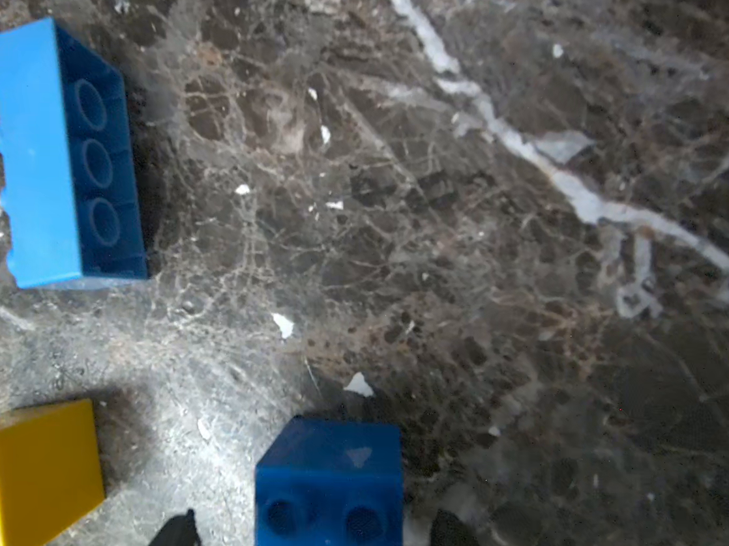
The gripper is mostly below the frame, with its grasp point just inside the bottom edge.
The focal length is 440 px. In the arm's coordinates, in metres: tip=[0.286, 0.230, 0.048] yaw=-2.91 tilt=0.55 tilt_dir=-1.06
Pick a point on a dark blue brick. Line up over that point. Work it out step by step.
Dark blue brick: pixel (328, 528)
Going straight down, the gripper lands at: (306, 536)
Gap right in the picture ≈ 0.005 m
Gap up in the picture ≈ 0.005 m
Picture right, in the arm's axes = (cos(yaw), sin(yaw)) = (cos(-2.91), sin(-2.91)) = (-0.973, -0.230)
Picture up, in the arm's axes = (-sin(yaw), cos(yaw)) = (0.230, -0.973)
Move = gap right * picture right + gap up * picture up = 0.005 * (-0.973, -0.230) + 0.005 * (0.230, -0.973) = (-0.004, -0.006) m
Goal = tip + move = (0.286, 0.230) + (-0.004, -0.006) = (0.282, 0.224) m
Length of the move = sqrt((-0.004)^2 + (-0.006)^2) = 0.007 m
Lined up to begin with (within 0.02 m)? 0.007 < 0.02, so yes
